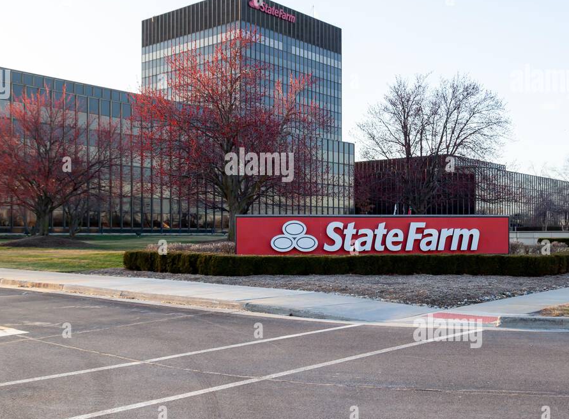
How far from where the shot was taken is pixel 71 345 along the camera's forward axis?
30.4 ft

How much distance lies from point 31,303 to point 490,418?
36.9 ft

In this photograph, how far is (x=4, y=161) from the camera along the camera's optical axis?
37784 mm

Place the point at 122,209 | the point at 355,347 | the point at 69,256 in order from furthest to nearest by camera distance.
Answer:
the point at 122,209 → the point at 69,256 → the point at 355,347

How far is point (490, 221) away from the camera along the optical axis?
2294 centimetres

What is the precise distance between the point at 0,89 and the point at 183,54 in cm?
4037

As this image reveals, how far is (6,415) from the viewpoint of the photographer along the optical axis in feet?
19.0

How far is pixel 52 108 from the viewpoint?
41.5 metres

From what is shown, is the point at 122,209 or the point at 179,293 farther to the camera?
the point at 122,209

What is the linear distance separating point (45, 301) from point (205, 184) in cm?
1548

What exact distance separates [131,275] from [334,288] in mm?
7501

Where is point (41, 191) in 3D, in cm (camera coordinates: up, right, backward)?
(117, -1568, -4001)

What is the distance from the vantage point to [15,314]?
12432 mm

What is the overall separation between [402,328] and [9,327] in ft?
22.5

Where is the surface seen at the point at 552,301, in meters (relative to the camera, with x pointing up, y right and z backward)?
(-2.04, 5.94, -14.28)

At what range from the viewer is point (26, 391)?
6.66 meters

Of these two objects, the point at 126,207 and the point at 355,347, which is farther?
the point at 126,207

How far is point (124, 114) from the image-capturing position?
77013mm

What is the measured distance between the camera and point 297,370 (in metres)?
7.88

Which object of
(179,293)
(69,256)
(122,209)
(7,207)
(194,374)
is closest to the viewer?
(194,374)

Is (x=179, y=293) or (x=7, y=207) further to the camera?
(x=7, y=207)

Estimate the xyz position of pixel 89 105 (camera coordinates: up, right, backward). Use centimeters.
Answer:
(1212, -2282, -7250)

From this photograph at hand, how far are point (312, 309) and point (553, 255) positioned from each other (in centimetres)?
1145
